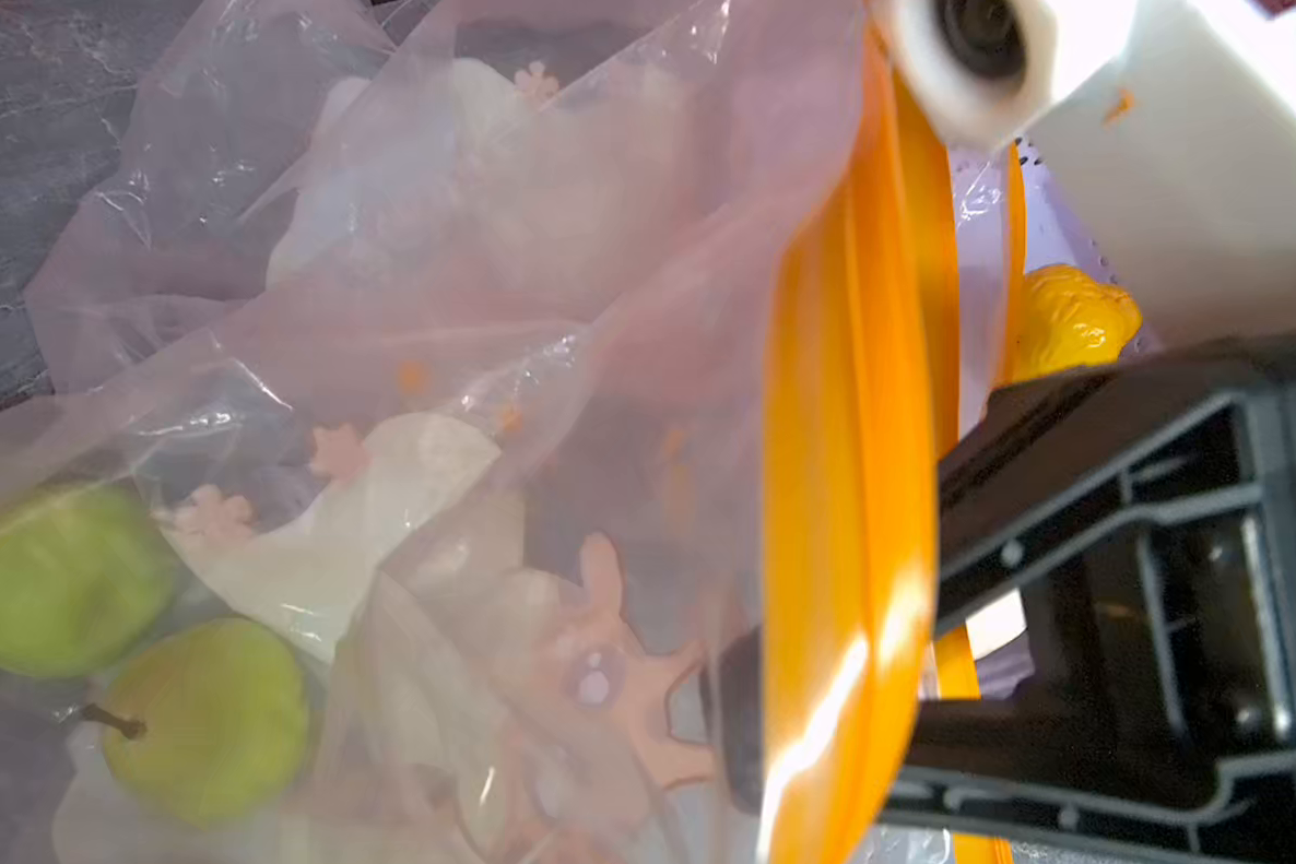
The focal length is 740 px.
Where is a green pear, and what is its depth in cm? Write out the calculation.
Location: (59, 578)
Edge pixels: (9, 508), (109, 665)
Apparent size = √((109 - 9)² + (665 - 508)²) = 186 px
Actual size ≈ 7.5 cm
Depth = focal length · actual size / apparent size = 740 · 7.5 / 186 = 29.8 cm
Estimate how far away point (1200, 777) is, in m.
0.097
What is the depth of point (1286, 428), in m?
0.088
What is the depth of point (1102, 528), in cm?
9.6
